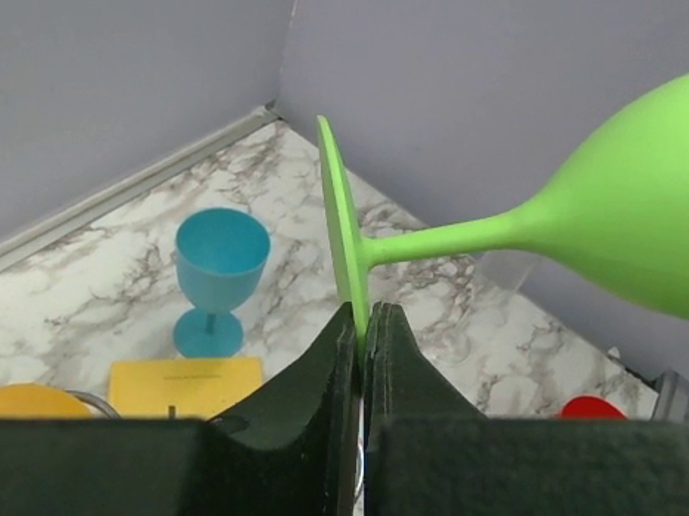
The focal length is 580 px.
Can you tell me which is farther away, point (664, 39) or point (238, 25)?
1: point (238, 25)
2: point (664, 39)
1
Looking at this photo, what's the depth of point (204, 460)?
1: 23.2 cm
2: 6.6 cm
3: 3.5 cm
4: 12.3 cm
3
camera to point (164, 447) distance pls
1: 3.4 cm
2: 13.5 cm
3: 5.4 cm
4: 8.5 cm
1
